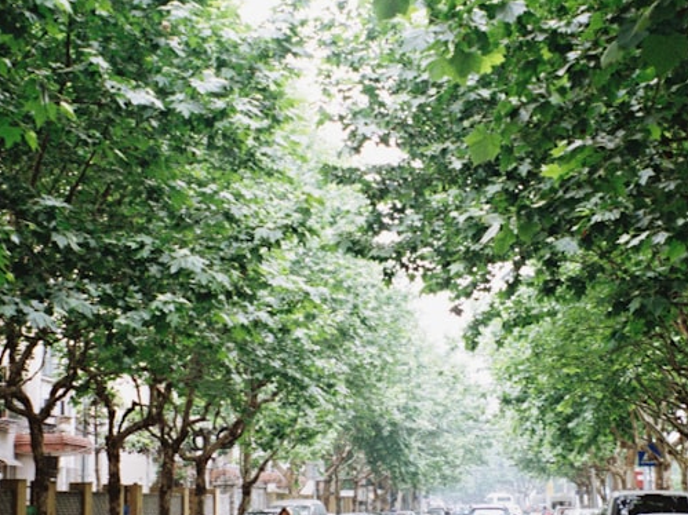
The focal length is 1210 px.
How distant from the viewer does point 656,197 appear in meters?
10.6

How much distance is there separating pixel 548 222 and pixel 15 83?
245 inches

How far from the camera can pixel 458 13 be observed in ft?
35.6

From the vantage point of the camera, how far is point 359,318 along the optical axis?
30568 mm

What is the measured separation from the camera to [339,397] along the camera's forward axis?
34106 mm

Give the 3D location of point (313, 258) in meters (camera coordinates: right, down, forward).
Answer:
(-0.66, 0.02, 26.87)

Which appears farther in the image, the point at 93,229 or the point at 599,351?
the point at 599,351

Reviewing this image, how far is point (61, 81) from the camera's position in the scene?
45.5ft

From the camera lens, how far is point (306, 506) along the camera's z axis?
36911 millimetres

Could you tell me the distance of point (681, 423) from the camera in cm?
3945

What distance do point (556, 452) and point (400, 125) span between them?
35.8 m

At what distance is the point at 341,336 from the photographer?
31.8 metres

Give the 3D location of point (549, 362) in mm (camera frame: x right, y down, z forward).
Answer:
(5171, 2653, 30094)

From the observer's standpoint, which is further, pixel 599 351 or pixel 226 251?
pixel 599 351

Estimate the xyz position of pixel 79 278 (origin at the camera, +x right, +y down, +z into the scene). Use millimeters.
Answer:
(-3138, 264, 14698)

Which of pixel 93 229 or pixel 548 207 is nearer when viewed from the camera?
pixel 548 207

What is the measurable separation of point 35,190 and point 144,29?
2.28 meters

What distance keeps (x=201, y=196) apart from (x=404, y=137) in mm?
3086

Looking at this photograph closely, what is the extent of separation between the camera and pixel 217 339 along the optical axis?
22.0 metres

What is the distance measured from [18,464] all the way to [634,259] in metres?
33.7

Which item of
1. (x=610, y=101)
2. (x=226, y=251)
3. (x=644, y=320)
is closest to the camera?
(x=610, y=101)

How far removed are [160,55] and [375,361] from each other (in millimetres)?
22893

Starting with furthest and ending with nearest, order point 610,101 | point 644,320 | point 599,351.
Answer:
point 599,351, point 644,320, point 610,101
